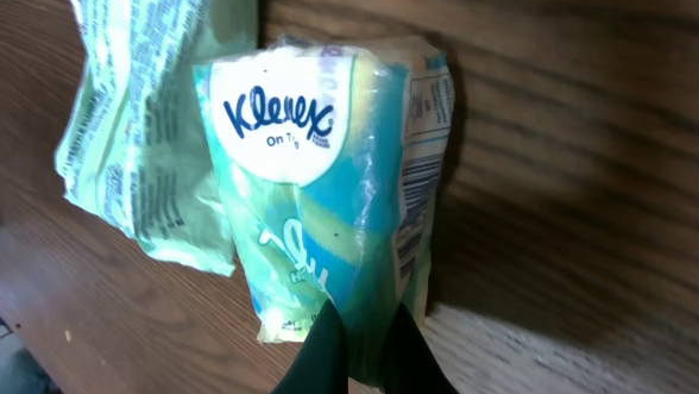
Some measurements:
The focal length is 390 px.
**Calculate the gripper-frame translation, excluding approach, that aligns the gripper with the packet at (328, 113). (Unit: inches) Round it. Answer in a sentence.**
To point right at the packet at (328, 113), I need to shift 0 inches to the left and 2 inches up.

